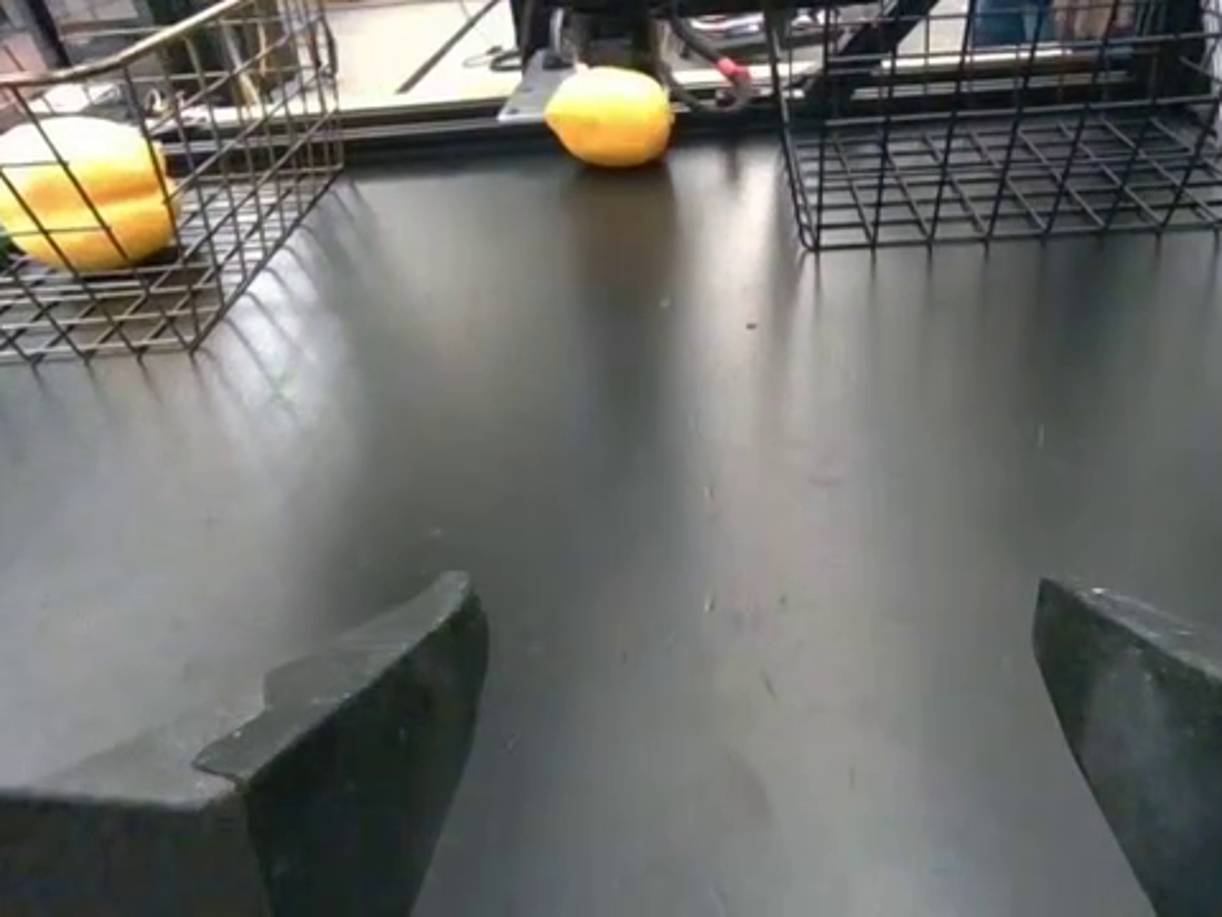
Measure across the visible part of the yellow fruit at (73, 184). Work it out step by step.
Real size ≈ 7.4 cm
Endpoints: (73, 118), (73, 268)
Size in pixels = 268 − 118 = 150 px
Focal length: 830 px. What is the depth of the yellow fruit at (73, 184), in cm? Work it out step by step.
Distance = focal length × real size / size in pixels = 830 × 7.4 / 150 = 40.9 cm
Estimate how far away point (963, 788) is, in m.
0.195
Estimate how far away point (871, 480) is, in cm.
28.1
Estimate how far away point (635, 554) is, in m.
0.261
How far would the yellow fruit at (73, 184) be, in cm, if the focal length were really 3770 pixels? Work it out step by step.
Distance = focal length × real size / size in pixels = 3770 × 7.4 / 150 = 186.0 cm
